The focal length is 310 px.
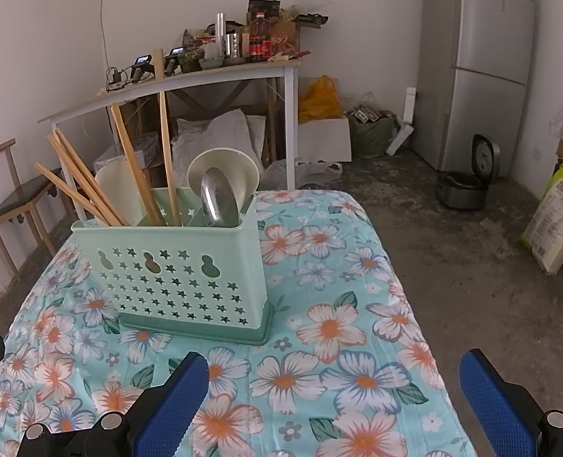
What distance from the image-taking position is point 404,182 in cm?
181.3

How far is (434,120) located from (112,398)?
2213 mm

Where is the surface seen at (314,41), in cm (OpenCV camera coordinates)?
(17.3, -137.2, 197.5)

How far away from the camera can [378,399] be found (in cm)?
22.6

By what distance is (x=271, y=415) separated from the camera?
22.9 cm

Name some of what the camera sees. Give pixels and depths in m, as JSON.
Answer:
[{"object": "metal spoon", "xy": [219, 203], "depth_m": 0.233}, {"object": "floral tablecloth", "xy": [328, 393], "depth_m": 0.240}, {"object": "rice cooker", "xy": [470, 180], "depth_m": 1.485}, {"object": "mint-green perforated utensil caddy", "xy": [186, 276], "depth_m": 0.265}, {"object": "grey fridge", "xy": [480, 53], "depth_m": 1.415}]

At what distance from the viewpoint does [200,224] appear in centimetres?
29.0

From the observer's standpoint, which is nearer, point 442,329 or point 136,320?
point 136,320

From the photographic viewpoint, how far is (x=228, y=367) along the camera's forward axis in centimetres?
27.8

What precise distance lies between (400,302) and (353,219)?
18.0 centimetres

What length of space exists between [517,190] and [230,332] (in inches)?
87.41

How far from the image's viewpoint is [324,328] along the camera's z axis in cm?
30.0

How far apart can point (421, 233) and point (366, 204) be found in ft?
1.167

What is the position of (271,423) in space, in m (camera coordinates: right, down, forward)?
(-0.014, 0.160, 0.223)

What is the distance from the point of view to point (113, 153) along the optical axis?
144.7 centimetres

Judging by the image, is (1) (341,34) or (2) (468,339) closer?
(2) (468,339)

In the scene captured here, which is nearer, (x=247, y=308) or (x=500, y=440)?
(x=500, y=440)

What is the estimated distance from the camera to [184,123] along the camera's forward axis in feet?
5.550
